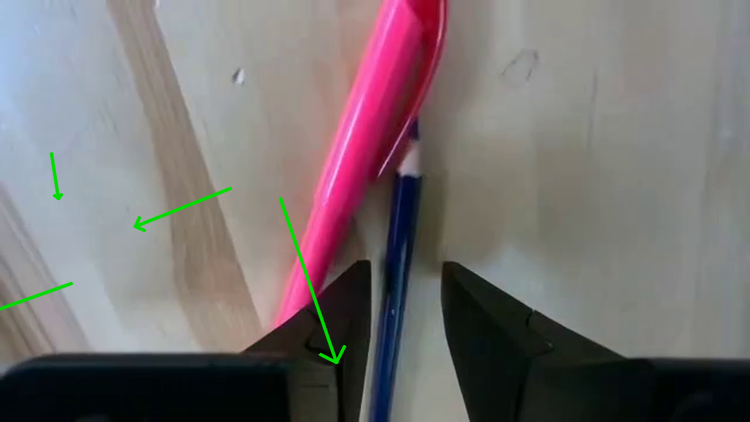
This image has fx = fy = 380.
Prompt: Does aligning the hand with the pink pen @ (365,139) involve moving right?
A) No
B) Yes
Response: A) No

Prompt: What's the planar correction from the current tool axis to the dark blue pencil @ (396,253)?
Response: left: 0.5 cm, up: 0.9 cm

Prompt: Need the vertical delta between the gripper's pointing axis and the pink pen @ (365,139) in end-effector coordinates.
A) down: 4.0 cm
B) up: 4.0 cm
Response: B) up: 4.0 cm

